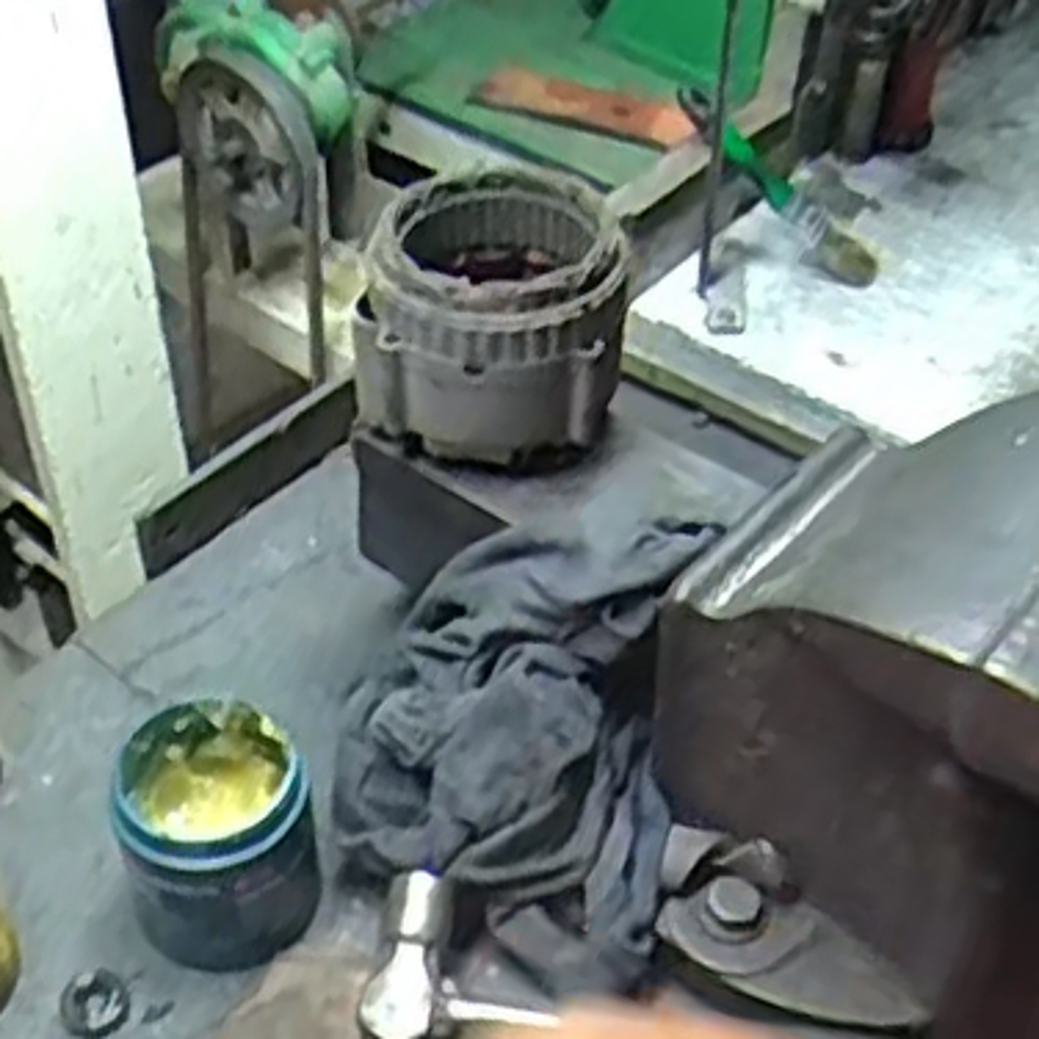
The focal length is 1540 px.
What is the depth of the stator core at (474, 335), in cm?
76.1
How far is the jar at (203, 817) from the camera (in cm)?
74.1
